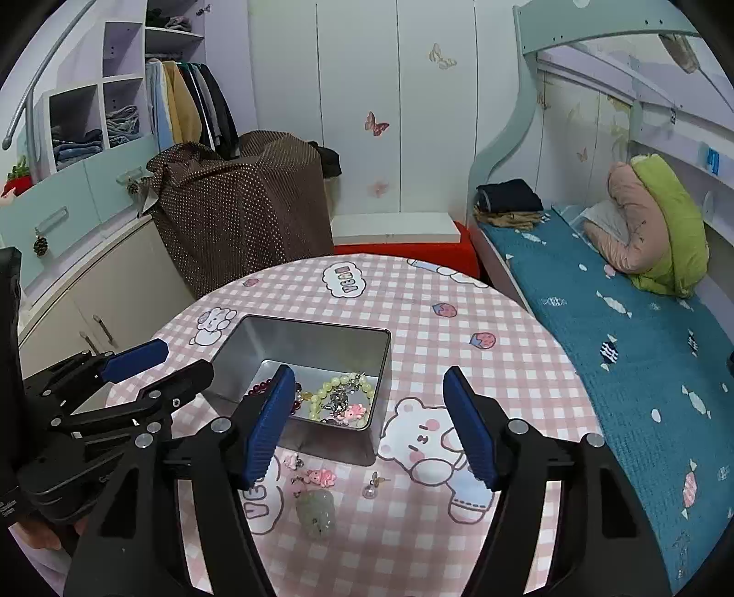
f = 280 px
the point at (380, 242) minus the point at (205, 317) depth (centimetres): 91
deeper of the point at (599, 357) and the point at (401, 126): point at (401, 126)
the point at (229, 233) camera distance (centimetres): 78
